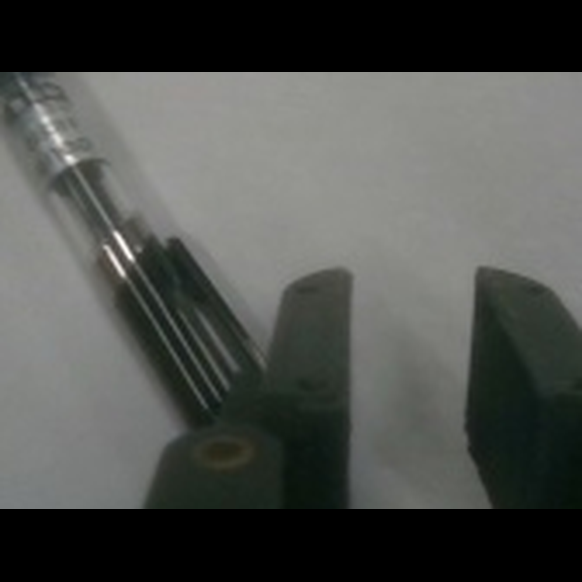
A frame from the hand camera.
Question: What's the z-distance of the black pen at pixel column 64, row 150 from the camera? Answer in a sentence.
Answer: It's roughly 0.124 m from the lens.

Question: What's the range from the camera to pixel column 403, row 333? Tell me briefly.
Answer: Roughly 0.125 m.

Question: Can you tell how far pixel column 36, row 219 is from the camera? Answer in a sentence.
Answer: It's roughly 0.132 m from the lens.

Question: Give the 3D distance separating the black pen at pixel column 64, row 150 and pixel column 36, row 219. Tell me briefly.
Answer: Somewhere around 0.015 m.

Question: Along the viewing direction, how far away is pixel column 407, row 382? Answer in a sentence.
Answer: I'd estimate 0.123 m.

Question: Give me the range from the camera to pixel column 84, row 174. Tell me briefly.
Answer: 0.123 m.

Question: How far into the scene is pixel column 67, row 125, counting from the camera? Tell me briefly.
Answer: Maybe 0.126 m.

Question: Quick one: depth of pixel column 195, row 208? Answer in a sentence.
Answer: Its depth is about 0.132 m.

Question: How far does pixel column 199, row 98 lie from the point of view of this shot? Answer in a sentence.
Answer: The camera is 0.137 m from pixel column 199, row 98.

